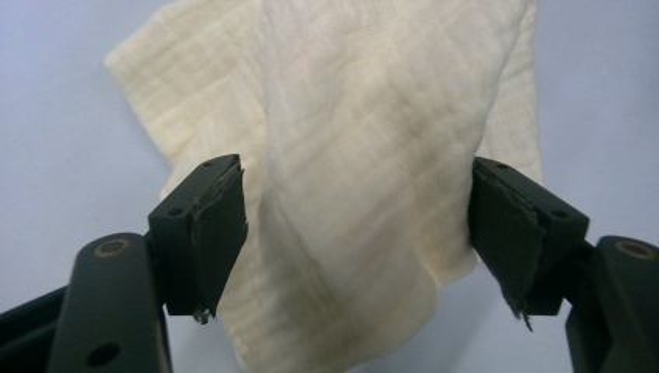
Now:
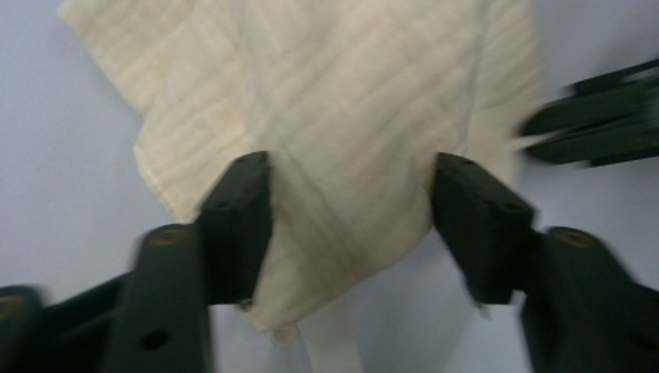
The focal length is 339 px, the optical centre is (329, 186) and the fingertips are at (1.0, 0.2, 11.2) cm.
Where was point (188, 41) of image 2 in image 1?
[225, 101]
